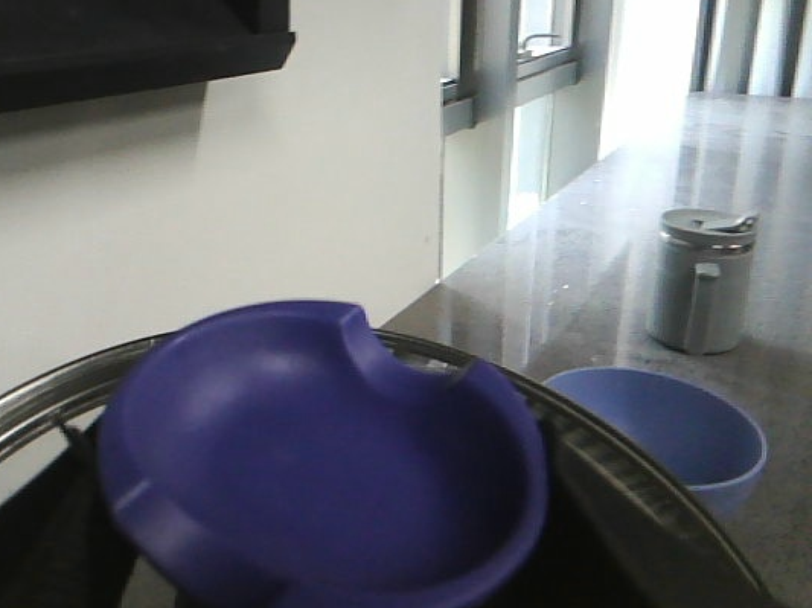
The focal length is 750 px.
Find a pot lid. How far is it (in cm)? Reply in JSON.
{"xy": [322, 470], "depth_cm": 11.1}
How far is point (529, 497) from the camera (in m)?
0.096
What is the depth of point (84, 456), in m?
0.098
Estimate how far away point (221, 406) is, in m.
0.117
